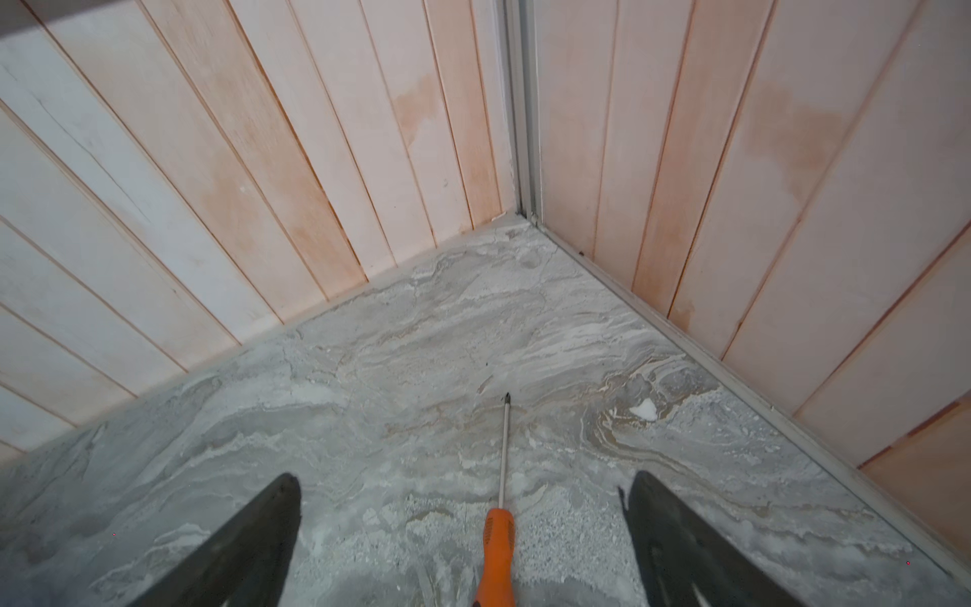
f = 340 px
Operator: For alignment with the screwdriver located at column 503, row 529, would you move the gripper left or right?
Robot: Looks like right.
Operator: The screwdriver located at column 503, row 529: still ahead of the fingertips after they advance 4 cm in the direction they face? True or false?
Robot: True.
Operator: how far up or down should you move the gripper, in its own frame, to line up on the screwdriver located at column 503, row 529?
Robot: The gripper should go 16.6 cm down.
